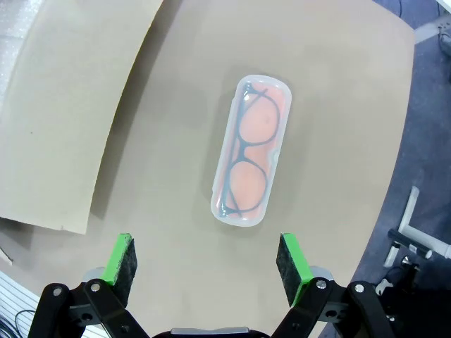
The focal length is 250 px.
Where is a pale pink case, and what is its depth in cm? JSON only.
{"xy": [253, 151], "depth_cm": 28.4}
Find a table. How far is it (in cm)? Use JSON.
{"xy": [338, 98], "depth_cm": 28.1}
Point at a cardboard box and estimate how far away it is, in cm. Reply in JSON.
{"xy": [64, 105], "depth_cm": 21.3}
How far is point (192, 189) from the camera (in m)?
0.288
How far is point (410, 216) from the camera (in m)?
1.158
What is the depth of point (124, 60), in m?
0.230
